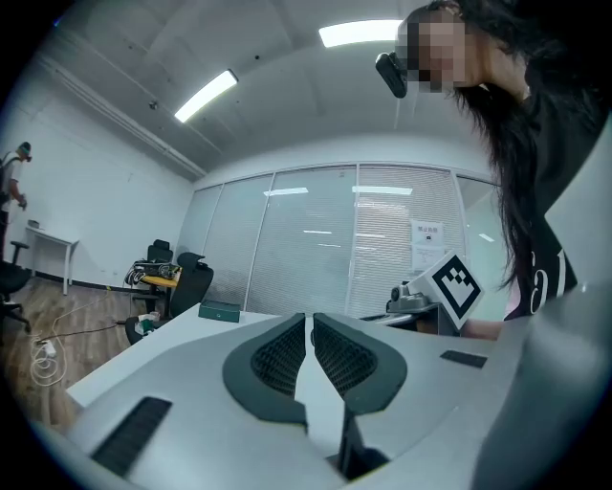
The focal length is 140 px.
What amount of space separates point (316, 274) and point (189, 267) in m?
1.09

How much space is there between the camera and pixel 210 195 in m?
2.25

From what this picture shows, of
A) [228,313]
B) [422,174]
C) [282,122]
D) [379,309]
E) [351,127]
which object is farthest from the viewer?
[282,122]

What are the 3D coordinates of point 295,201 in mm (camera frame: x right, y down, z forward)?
(-123, -492, 1605)

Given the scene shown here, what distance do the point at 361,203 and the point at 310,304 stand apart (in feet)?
3.61

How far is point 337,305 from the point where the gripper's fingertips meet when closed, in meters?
1.23

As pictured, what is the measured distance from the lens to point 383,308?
3.504 ft

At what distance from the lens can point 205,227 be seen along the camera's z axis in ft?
6.79

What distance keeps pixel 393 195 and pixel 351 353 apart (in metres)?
1.55

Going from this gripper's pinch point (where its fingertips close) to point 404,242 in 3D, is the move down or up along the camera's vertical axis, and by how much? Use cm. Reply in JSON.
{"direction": "up", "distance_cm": 7.0}

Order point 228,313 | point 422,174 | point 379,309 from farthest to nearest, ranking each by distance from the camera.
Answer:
1. point 422,174
2. point 379,309
3. point 228,313

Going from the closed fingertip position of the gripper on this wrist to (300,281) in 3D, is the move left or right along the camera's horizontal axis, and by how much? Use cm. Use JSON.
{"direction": "left", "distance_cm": 6.5}

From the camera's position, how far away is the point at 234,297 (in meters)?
1.56

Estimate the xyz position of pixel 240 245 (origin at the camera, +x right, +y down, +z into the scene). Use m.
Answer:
(-0.828, 0.012, 1.713)

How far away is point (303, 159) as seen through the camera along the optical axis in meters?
1.73

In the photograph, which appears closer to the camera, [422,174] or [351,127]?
[422,174]

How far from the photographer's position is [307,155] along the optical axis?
5.656 feet

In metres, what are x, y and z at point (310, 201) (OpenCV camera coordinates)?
(0.039, -0.473, 1.543)

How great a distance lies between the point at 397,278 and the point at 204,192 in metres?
3.30

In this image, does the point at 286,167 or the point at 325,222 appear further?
the point at 286,167

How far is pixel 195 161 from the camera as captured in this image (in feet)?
8.38

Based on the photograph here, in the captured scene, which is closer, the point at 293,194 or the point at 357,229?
the point at 357,229

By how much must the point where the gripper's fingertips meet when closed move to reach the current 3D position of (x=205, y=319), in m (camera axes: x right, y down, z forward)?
(-0.576, 0.365, 0.547)

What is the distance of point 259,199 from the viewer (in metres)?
1.80

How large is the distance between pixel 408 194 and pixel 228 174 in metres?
2.68

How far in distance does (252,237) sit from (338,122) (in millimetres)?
2033

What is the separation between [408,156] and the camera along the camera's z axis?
128.9cm
